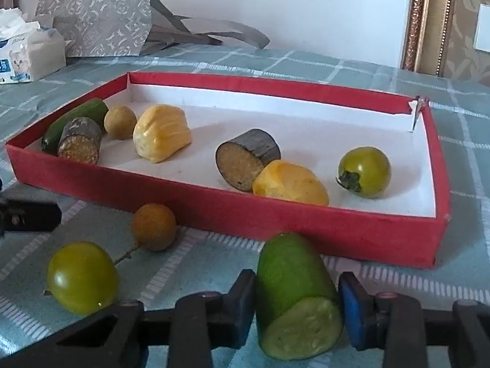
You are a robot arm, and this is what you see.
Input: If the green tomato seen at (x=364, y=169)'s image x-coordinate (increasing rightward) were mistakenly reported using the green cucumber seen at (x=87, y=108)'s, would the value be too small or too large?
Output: Too small
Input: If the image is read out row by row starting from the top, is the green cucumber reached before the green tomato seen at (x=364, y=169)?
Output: Yes
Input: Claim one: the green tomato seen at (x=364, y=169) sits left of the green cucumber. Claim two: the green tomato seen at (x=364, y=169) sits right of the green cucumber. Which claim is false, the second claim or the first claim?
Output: The first claim
